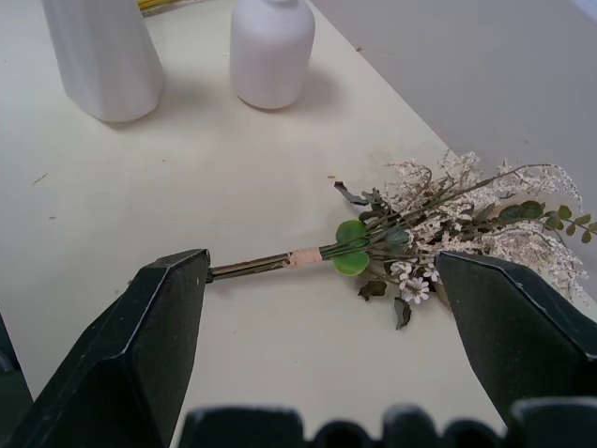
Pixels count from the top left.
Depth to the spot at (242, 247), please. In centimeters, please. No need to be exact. 27
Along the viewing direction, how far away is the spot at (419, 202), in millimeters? 291
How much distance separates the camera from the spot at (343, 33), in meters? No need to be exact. 0.40
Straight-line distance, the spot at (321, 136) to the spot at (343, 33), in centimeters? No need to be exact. 15
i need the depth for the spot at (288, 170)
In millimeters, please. 311
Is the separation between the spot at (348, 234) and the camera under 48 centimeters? yes
